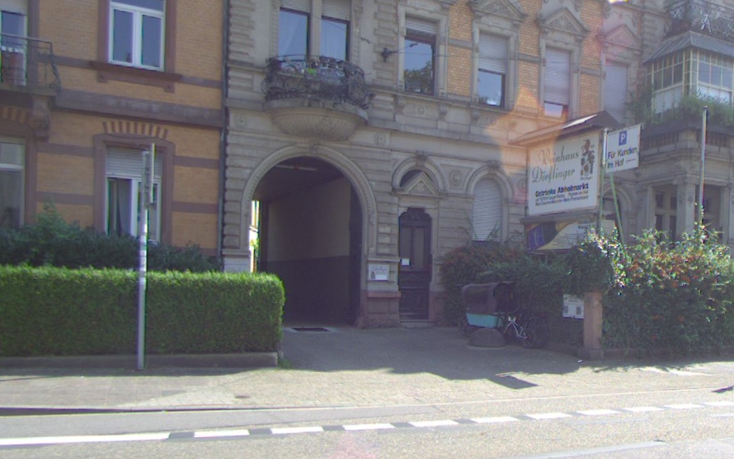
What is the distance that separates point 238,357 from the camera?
10.8 meters

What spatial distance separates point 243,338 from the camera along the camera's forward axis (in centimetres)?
1093

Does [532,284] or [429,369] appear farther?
[532,284]

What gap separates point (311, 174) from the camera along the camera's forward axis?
22382mm

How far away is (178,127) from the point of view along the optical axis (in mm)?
16352

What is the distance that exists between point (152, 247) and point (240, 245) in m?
2.10

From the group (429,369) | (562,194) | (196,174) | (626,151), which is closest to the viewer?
(429,369)

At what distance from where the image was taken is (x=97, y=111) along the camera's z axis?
619 inches

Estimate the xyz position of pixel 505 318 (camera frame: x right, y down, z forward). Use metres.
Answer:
(3.08, 1.89, 15.20)

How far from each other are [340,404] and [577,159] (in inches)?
318

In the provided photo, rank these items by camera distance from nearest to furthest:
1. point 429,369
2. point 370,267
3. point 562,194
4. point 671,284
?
point 429,369 → point 671,284 → point 562,194 → point 370,267

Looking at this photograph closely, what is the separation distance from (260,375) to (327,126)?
25.4 ft

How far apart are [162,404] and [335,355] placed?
15.8 ft

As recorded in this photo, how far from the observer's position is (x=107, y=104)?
51.7 ft

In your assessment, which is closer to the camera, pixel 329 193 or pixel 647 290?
pixel 647 290

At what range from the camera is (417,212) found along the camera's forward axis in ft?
61.1

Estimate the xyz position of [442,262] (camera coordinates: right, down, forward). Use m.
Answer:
(2.00, 0.84, 18.29)

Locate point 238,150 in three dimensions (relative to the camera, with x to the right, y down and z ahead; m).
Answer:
(-2.86, -1.71, 16.65)

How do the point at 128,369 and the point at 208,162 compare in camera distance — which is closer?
the point at 128,369

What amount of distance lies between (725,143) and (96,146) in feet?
55.2

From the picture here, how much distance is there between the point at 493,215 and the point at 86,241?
1031 centimetres

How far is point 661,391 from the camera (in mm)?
9525

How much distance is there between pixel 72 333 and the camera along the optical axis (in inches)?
403
